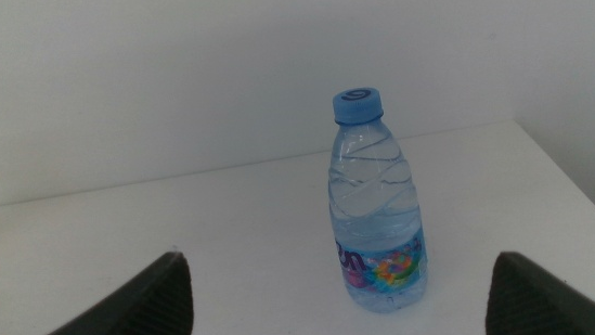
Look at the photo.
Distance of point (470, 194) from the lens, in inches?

19.3 inches

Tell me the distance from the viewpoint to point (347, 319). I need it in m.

0.374 metres

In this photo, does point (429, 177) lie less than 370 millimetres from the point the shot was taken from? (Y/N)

N

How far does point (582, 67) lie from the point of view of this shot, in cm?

59.0 centimetres

